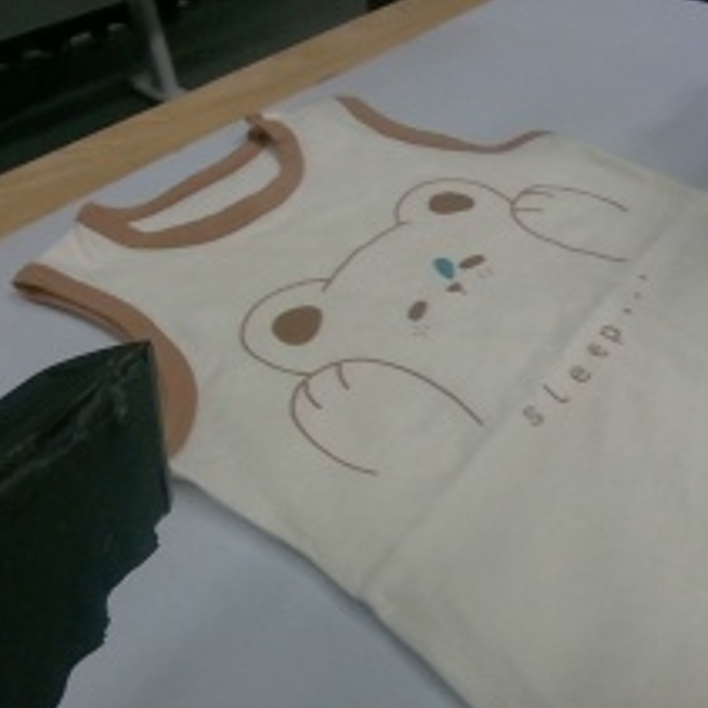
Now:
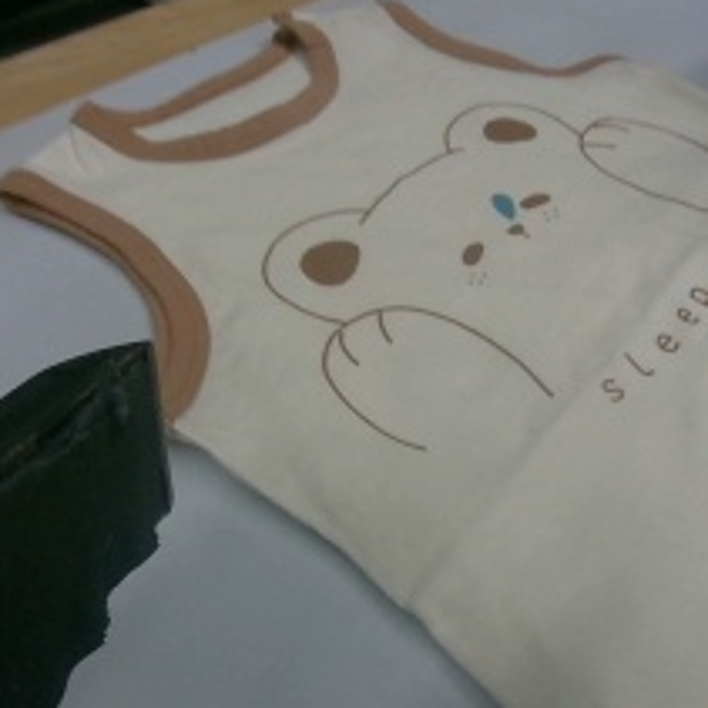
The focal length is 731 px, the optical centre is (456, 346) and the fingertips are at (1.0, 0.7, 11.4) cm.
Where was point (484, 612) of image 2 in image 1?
[421, 598]
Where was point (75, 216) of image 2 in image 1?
[82, 300]
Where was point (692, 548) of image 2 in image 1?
[596, 540]
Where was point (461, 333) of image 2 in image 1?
[406, 377]
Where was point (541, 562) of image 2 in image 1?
[469, 556]
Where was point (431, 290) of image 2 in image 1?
[381, 343]
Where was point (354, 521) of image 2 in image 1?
[316, 533]
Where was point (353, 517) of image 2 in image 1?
[316, 530]
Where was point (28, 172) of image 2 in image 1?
[41, 266]
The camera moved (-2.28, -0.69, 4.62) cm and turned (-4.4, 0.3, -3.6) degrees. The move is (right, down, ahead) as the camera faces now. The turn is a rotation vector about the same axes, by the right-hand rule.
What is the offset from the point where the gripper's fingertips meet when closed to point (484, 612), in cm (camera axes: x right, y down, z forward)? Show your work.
Match in image 1: (421, 598)
Lens distortion: small
Corrected for the turn = (421, 598) rotated by (4.4, -0.3, 3.6) degrees = (404, 534)
Shift in x = 404 - 484 = -80 px
Pixels from centre = 404 - 456 = -52 px
Depth = (focal length · move right - pixels from centre · move ahead) / shift = (731 · (-2.28) - (-52) · 4.62) / (-80) = (-1666.68 - (-240.24)) / (-80) = -1426.44 / (-80) = 17.8 cm
Right of the camera = (x - centre x) · depth / focal length = (484 - 456) · 17.8 / 731 = 0.7 cm
Down from the camera = (y - centre y) · depth / focal length = (612 - 346) · 17.8 / 731 = 6.5 cm
Offset = (right, down, depth) - fingertips = (0.7, 6.5, 17.8) - (1.0, 0.7, 11.4) = (-0.3, 5.8, 6.4) cm
Would the fingertips close on that exact spot? no
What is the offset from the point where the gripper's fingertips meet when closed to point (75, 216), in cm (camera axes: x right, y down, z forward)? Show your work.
Match in image 1: (82, 300)
Lens distortion: small
Corrected for the turn = (82, 300) rotated by (4.4, -0.3, 3.6) degrees = (79, 219)
Shift in x = 79 - 75 = 4 px, too small to triangulate
Estimated depth ≈ 26.8 cm
Right of the camera = (x - centre x) · depth / focal length = (75 - 456) · 26.8 / 731 = -14.0 cm
Down from the camera = (y - centre y) · depth / focal length = (216 - 346) · 26.8 / 731 = -4.8 cm
Offset = (right, down, depth) - fingertips = (-14.0, -4.8, 26.8) - (1.0, 0.7, 11.4) = (-15.0, -5.5, 15.4) cm
Would the fingertips close on that exact spot? no
